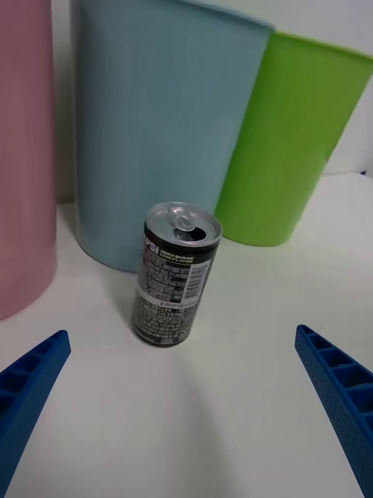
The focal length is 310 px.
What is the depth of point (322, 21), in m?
0.435
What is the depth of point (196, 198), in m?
0.274
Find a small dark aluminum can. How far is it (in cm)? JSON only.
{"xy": [175, 275], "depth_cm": 19.7}
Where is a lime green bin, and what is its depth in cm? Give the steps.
Pixel: (295, 140)
Opposite edges: (257, 246), (325, 44)
Span in pixels = √((325 − 257)² + (246 − 44)²) = 213 px
Physical span ≈ 22.1 cm
Distance = focal length × physical span / span in pixels = 310 × 22.1 / 213 = 32.2 cm
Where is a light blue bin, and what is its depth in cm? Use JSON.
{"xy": [162, 131], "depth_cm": 22.8}
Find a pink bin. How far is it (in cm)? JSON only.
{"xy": [23, 156], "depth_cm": 18.5}
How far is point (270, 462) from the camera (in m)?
0.182
